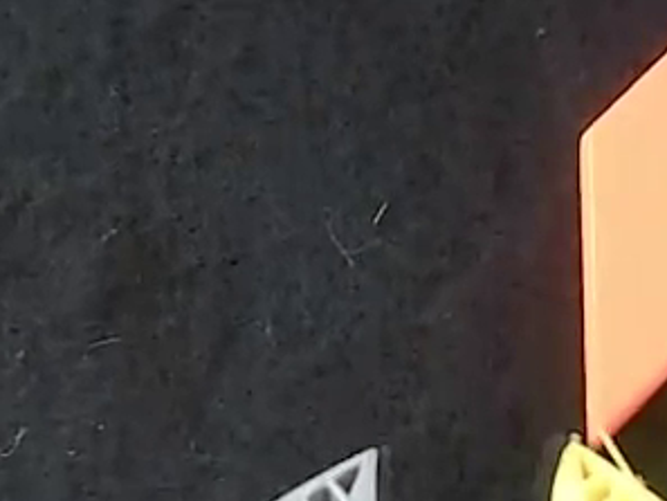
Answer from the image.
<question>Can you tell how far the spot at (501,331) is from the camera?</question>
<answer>Close to 6.0 in.</answer>
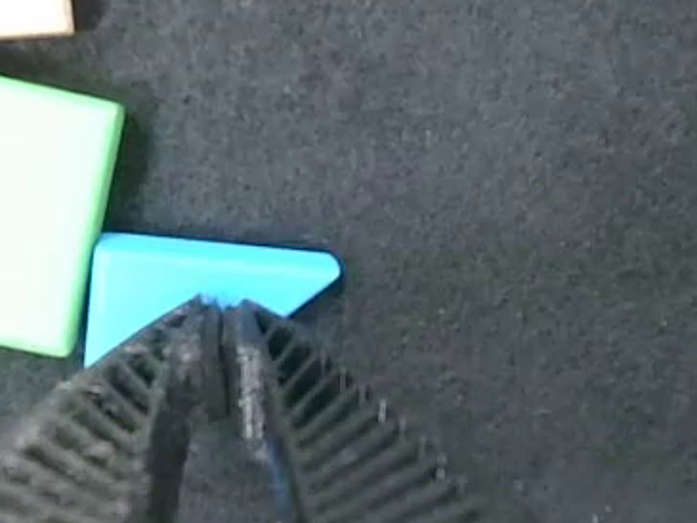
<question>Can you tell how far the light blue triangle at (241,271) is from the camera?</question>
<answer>Close to 4.9 in.</answer>
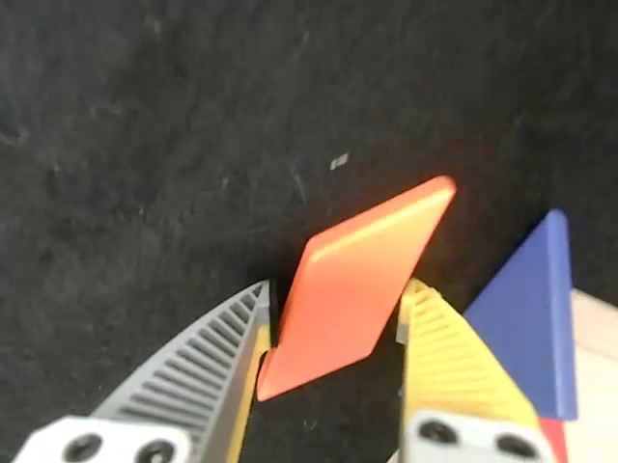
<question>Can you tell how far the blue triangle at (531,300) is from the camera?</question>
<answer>Close to 4.3 in.</answer>
